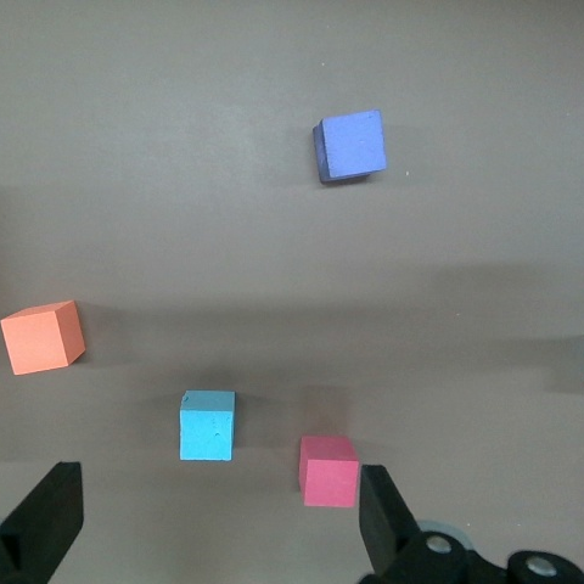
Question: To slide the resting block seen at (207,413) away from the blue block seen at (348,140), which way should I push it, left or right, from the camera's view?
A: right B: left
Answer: B

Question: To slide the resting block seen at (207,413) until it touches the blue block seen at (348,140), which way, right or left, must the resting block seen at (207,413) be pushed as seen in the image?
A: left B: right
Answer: B

